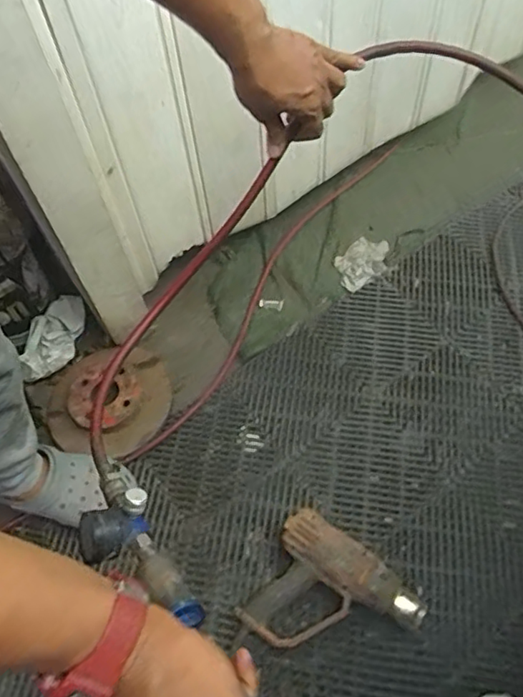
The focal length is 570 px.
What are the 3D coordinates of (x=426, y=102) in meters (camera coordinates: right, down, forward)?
(0.378, -0.566, 1.263)

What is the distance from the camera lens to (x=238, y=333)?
1.152 m

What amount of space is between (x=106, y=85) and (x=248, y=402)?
1.938 ft

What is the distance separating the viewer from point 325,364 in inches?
43.37

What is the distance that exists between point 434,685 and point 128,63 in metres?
0.975

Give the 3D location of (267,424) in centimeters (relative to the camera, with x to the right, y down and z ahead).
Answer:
(1.2, 13.7, 105.5)

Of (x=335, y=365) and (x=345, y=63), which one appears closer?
(x=345, y=63)

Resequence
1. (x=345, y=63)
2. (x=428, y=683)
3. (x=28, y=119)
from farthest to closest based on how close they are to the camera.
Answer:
(x=428, y=683), (x=28, y=119), (x=345, y=63)

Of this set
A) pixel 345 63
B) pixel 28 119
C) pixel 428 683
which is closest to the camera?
pixel 345 63

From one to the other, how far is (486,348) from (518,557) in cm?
37.4

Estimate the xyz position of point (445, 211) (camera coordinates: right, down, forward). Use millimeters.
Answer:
(415, -311, 1260)

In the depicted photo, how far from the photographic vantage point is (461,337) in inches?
43.87

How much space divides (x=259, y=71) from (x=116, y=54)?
333mm

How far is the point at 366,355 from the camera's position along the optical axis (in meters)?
1.108

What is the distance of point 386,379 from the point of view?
107.9cm

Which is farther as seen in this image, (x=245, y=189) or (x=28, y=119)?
(x=245, y=189)

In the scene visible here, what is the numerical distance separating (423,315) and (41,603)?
958 millimetres

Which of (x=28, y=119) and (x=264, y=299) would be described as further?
(x=264, y=299)

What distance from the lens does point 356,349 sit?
1.117 metres

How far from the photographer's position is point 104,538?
477mm

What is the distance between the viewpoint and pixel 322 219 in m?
1.287

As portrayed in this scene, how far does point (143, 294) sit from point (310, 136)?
0.594 meters

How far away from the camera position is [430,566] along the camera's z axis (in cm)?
93.4
